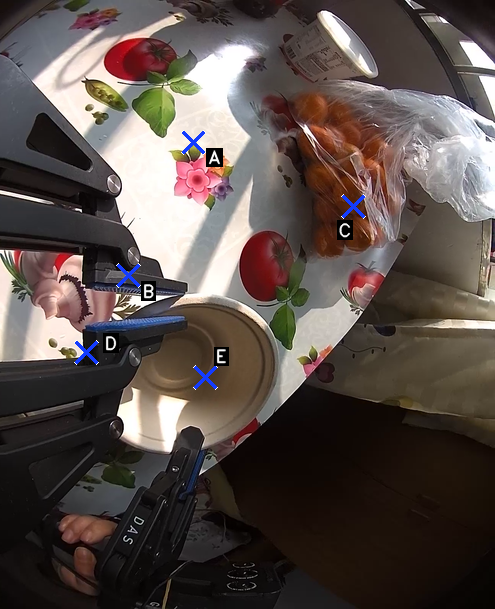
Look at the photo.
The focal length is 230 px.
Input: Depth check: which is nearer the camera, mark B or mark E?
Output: mark B
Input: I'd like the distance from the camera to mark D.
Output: 2.6 inches
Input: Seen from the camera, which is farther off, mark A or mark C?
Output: mark C
